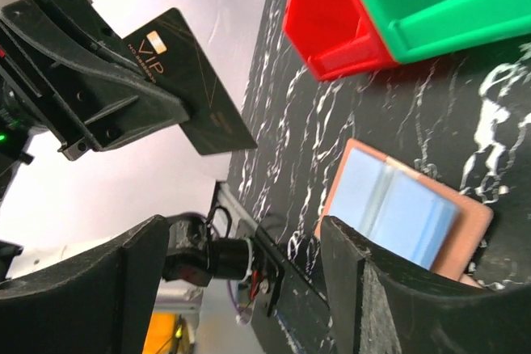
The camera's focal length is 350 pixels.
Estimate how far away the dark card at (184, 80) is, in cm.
18.8
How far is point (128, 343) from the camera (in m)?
0.105
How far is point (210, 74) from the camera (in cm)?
18.3
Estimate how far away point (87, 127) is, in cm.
23.1
